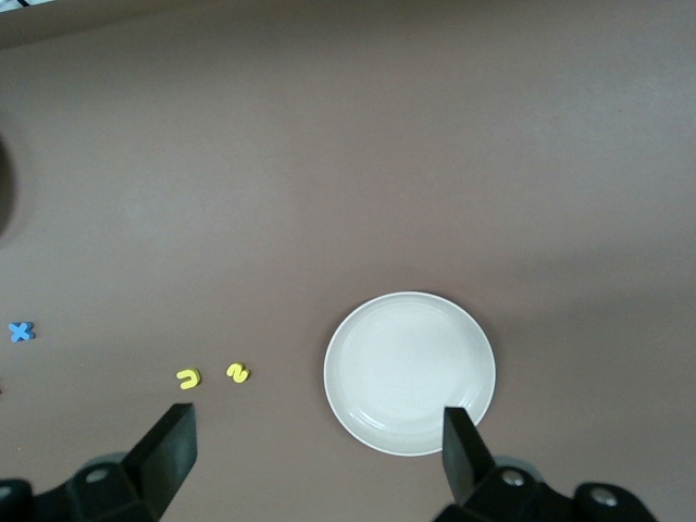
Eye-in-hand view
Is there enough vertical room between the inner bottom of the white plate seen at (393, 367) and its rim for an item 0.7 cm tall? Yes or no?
Yes.

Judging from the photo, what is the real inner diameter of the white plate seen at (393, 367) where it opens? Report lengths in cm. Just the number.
18.7

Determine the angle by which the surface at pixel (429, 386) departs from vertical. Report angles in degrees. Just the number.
88

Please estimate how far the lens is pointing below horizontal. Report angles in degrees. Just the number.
83

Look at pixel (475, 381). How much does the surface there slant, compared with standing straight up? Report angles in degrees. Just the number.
63

